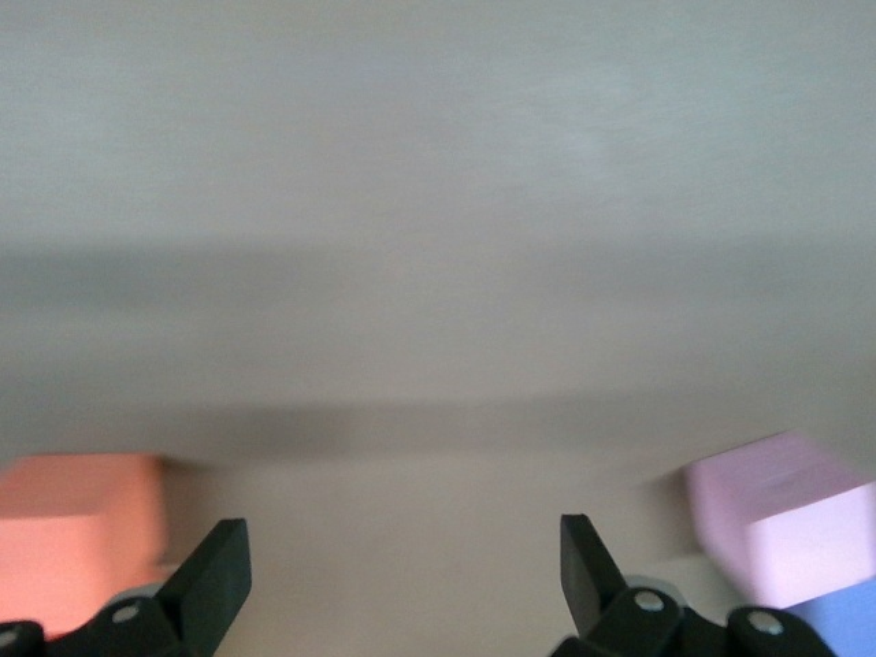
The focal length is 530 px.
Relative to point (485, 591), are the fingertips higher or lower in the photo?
The fingertips are higher in the photo.

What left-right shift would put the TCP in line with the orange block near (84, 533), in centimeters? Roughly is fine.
Roughly 14 centimeters left for the orange block near (84, 533).

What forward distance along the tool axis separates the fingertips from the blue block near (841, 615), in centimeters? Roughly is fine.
Approx. 10 centimeters.

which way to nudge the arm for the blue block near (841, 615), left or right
The answer is right.

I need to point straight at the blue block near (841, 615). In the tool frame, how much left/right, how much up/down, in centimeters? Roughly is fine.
To center the blue block near (841, 615) on the tool axis, the gripper moves 22 centimeters right and 10 centimeters down.

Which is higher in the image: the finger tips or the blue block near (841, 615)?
In the image, the finger tips appear higher than the blue block near (841, 615).

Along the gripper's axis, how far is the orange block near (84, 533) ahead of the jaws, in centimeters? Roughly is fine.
Around 6 centimeters to go.

